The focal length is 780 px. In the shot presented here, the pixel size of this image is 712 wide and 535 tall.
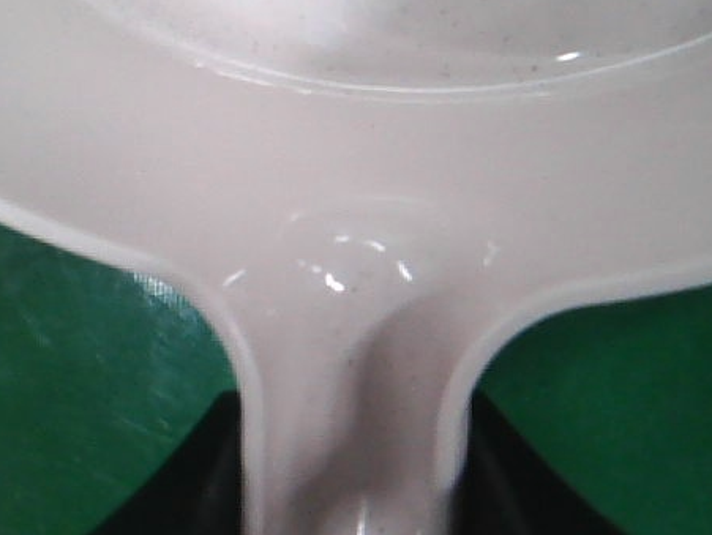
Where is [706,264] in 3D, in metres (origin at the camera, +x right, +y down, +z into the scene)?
(0.047, 0.000, 0.106)

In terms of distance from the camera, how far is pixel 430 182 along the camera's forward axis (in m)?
0.121

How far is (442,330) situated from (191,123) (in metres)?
0.059

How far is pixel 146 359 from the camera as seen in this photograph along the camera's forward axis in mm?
184

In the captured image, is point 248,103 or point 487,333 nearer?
point 487,333

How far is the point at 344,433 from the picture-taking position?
104 mm

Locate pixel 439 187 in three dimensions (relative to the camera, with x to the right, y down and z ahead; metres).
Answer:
(0.013, -0.012, 0.120)

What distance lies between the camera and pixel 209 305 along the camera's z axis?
10.5 cm

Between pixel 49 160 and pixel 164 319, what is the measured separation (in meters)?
0.074

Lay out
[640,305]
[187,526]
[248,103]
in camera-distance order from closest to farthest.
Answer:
1. [187,526]
2. [248,103]
3. [640,305]

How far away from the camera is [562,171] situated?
0.380 ft

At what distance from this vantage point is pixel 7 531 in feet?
0.683

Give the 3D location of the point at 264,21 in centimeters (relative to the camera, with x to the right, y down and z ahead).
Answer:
(-1.7, -4.7, 14.8)

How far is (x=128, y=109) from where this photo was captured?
12.3cm

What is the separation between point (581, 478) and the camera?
7.13 inches

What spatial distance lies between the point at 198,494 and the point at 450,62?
0.309ft

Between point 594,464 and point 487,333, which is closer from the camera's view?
point 487,333

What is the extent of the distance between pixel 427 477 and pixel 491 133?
62mm

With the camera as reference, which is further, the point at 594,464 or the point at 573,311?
the point at 594,464

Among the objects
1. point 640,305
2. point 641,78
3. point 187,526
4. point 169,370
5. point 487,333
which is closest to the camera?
point 187,526

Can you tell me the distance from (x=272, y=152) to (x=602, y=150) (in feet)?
0.175

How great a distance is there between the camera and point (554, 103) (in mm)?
129
